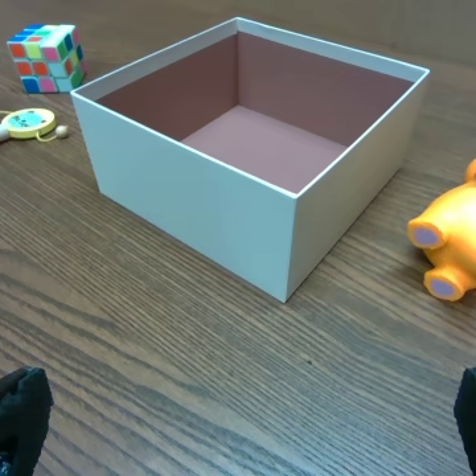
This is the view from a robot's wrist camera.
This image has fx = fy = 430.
Q: lateral offset of the orange toy near column 472, row 229 from the end effector's fingertips. In centimeters, please. Estimate: 13.3 centimetres right.
How far ahead along the tool axis is the orange toy near column 472, row 229 from the TCP in centimeters? Around 16.1 centimetres forward.
